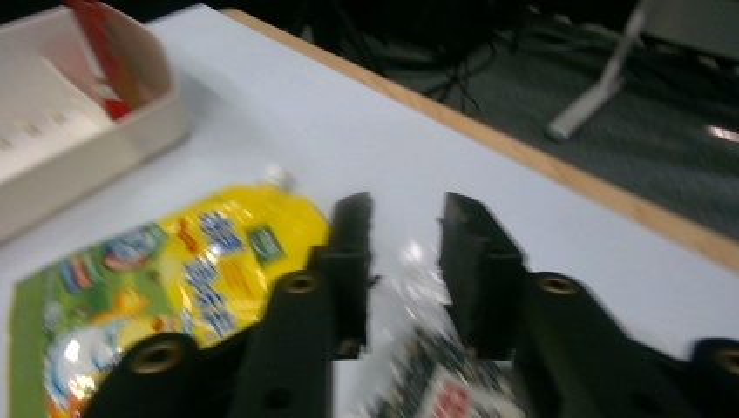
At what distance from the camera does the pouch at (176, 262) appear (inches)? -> 9.8 in.
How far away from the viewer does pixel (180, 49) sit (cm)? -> 48.7 cm.
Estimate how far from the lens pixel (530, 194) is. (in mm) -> 308 mm.
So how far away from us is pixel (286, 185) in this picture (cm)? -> 31.8 cm.
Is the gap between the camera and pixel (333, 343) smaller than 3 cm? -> Nope.
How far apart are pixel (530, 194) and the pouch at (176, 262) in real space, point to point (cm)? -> 26.9 cm.
